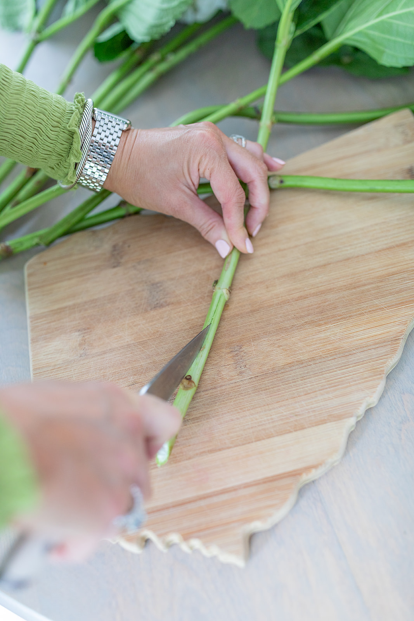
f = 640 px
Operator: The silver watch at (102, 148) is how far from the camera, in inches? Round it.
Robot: In camera coordinates, the silver watch at (102, 148) has a depth of 19 inches.
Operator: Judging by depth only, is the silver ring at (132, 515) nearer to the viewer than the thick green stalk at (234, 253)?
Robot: yes
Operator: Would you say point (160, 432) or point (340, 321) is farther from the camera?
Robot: Looking at point (160, 432) and point (340, 321), the one further back is point (340, 321).
